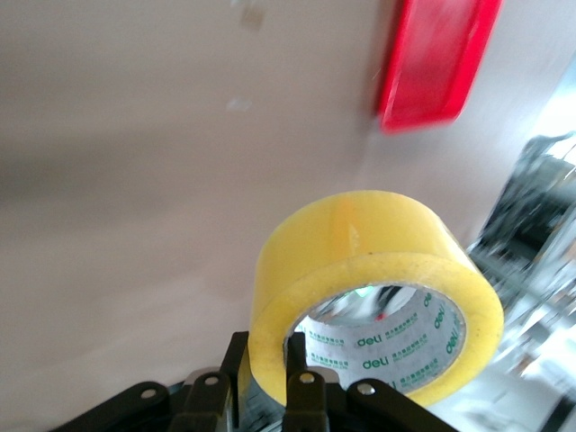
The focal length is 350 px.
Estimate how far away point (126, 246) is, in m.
0.52
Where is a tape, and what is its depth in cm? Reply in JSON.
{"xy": [364, 247], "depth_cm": 12.6}
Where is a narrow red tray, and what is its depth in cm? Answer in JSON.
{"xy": [443, 35], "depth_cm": 65.1}
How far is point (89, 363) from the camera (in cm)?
60.0
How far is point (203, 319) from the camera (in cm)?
70.8
